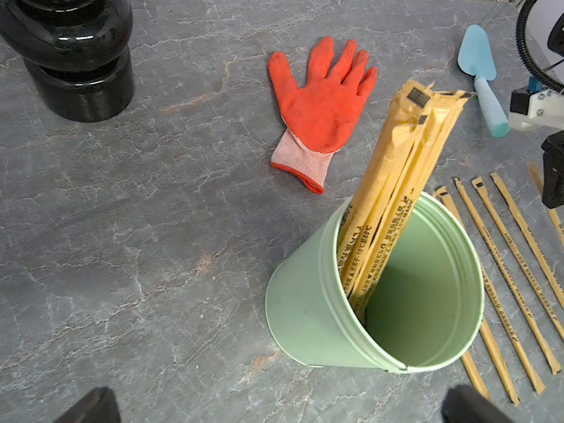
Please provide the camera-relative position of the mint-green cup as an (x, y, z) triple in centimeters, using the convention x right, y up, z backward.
[11.4, -5.6, -25.0]
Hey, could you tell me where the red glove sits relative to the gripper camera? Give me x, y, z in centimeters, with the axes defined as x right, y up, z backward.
[5.9, 12.3, -42.1]
